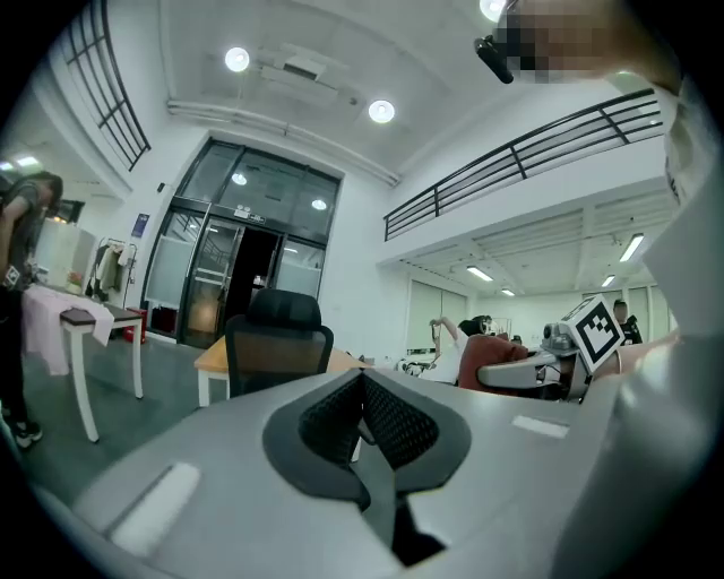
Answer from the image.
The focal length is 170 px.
1. which is deeper the spot at pixel (222,345) or the chair at (278,338)
Answer in JSON.
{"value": "spot at pixel (222,345)"}
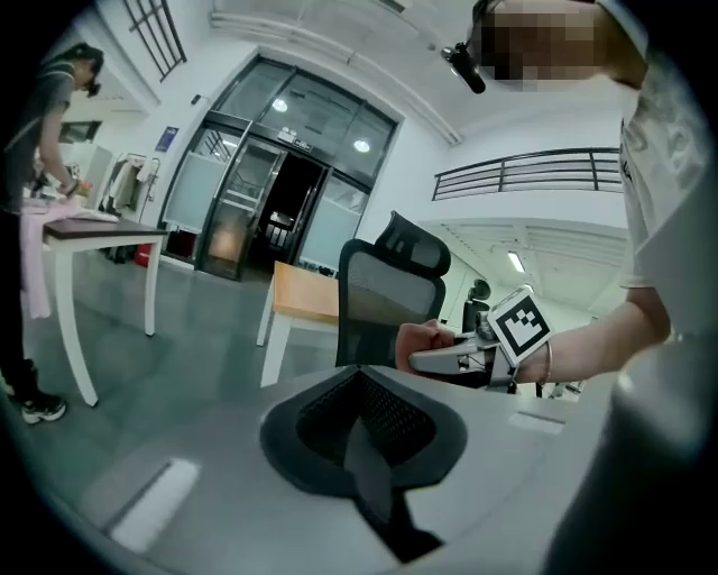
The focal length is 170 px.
2. which is deeper the spot at pixel (484,358) or the chair at (388,297)
Answer in JSON.
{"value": "chair at (388,297)"}
